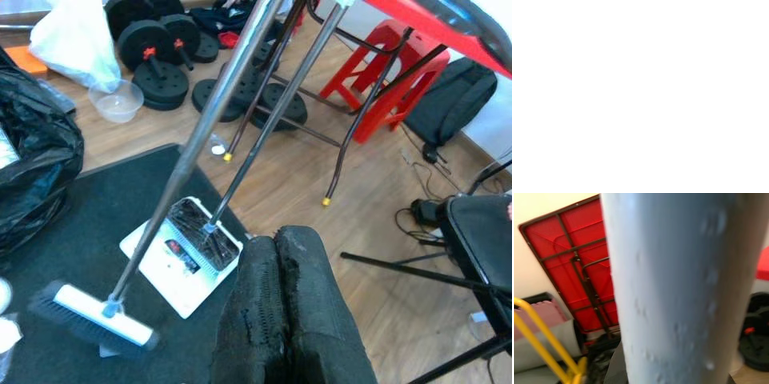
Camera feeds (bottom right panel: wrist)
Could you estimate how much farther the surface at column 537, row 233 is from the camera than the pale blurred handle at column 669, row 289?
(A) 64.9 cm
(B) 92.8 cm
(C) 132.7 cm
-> B
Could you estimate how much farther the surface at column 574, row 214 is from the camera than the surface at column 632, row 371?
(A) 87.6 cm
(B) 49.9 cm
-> A
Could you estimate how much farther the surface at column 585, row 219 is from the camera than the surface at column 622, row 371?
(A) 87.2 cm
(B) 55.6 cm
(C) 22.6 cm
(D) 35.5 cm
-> A
